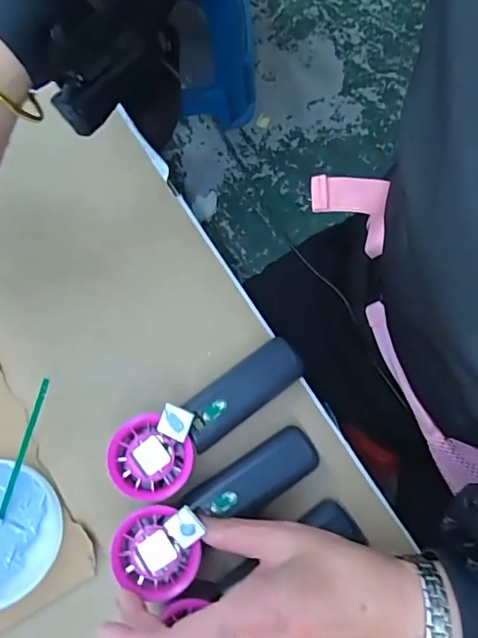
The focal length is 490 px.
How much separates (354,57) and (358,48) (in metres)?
0.028

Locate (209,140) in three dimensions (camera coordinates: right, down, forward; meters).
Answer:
(-0.076, -0.445, 1.262)

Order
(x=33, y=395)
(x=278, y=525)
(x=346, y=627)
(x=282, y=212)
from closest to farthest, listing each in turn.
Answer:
1. (x=346, y=627)
2. (x=278, y=525)
3. (x=33, y=395)
4. (x=282, y=212)

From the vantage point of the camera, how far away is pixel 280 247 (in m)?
1.181

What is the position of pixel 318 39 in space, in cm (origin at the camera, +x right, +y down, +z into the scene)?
(20.8, -73.7, 134.6)

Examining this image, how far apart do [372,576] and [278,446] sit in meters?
0.108

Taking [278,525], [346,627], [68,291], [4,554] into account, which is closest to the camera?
[346,627]

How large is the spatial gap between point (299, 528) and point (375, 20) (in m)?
1.430

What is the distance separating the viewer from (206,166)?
1.257 meters

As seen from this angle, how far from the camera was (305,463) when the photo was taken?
34.9 cm

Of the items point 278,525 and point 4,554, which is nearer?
point 278,525

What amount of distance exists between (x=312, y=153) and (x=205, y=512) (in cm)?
110.1

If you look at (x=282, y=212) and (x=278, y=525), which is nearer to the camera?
(x=278, y=525)

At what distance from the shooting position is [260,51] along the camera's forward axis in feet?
4.349

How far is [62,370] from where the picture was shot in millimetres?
407

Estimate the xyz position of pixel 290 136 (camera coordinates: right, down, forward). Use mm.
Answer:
(129, -459, 1277)

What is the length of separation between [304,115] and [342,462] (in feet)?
3.610

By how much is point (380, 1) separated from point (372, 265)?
1.254m

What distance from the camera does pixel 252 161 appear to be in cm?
126.0

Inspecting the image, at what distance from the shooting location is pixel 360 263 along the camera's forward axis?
437mm

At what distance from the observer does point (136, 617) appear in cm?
28.3

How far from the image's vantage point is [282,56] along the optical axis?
1331mm

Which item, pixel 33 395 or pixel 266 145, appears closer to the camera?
pixel 33 395
